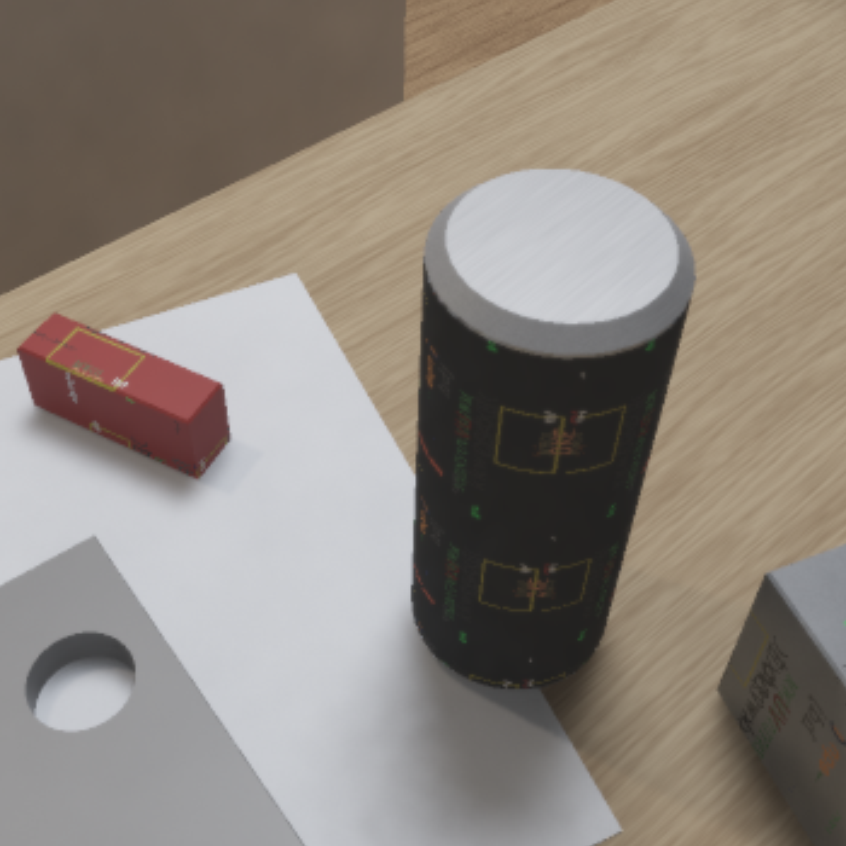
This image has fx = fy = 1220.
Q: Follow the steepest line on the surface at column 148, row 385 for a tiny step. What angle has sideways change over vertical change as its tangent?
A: 90°
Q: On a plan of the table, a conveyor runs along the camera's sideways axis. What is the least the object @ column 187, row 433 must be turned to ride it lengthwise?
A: 27°
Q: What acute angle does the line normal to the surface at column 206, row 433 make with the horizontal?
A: 0°
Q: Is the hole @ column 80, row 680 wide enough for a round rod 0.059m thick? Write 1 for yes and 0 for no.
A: 0
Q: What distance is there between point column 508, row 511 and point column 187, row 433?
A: 0.122m
